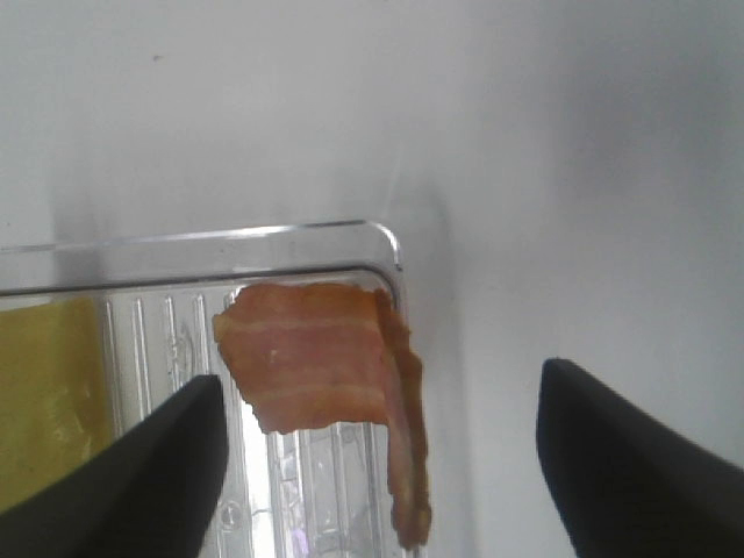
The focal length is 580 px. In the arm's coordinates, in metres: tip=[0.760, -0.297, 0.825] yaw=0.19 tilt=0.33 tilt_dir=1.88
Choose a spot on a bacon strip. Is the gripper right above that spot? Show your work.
Bacon strip: pixel (316, 355)
Where the gripper would land: (376, 350)
Gap right in the image ≈ -0.019 m
Gap up in the image ≈ -0.002 m
Image right, in the arm's axes = (cos(yaw), sin(yaw)) = (cos(0.19), sin(0.19)) = (0.982, 0.189)
Image up, in the arm's axes = (-sin(yaw), cos(yaw)) = (-0.189, 0.982)
Move = gap right × image right + gap up × image up = -0.019 × (0.982, 0.189) + (-0.002) × (-0.189, 0.982) = (-0.018, -0.006) m
Goal = tip + move = (0.760, -0.297) + (-0.018, -0.006) = (0.742, -0.303) m
Length of the move = √((-0.018)² + (-0.006)²) = 0.019 m
Lined up (within 0.02 m)? 0.019 < 0.02, so yes
